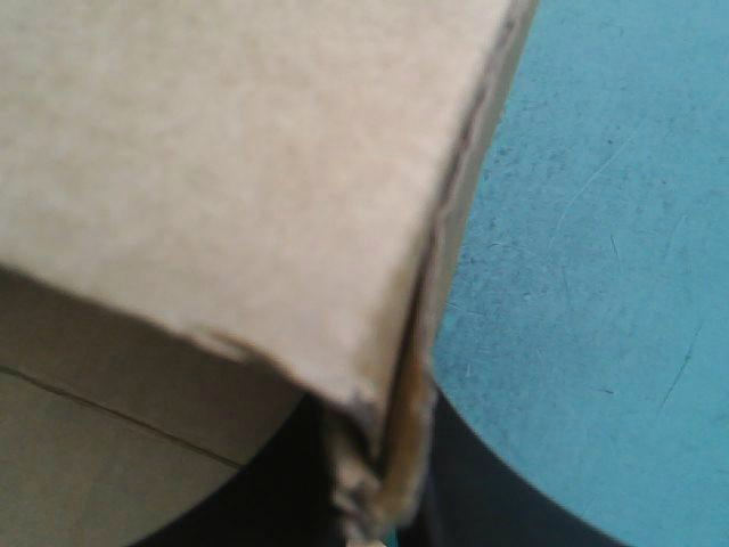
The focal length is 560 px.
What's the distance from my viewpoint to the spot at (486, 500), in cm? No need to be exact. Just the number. 7
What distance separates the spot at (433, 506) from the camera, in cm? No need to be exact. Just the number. 7
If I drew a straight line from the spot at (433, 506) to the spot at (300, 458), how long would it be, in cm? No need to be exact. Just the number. 2
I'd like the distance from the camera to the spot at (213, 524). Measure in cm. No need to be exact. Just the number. 6
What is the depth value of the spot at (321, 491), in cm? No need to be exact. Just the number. 7
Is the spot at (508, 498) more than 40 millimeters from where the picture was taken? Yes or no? Yes
